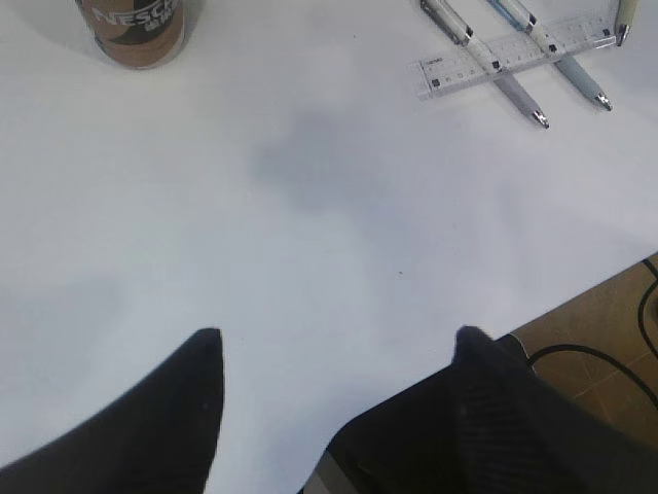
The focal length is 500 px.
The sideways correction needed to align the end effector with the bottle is 0.111 meters left.
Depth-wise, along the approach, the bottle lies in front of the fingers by 0.208 meters.
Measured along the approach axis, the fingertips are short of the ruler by 0.286 meters.
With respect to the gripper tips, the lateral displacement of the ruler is 0.087 meters right.
